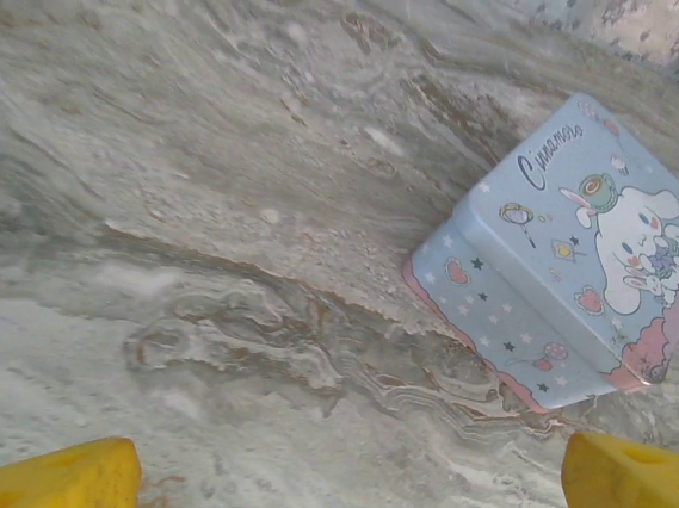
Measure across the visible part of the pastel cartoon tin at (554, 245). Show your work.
Actual size ≈ 12.7 cm
Opposite edges: (484, 178), (670, 356)
Apparent size = √((670 − 484)² + (356 − 178)²) = 257 px
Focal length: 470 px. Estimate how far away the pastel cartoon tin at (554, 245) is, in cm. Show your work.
Depth = focal length × actual size / apparent size = 470 × 12.7 / 257 = 23.2 cm
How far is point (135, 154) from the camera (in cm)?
25.5
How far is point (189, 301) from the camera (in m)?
0.230
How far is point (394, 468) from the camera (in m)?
0.232
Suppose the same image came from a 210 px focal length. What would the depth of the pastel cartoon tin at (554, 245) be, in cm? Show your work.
Depth = focal length × actual size / apparent size = 210 × 12.7 / 257 = 10.4 cm
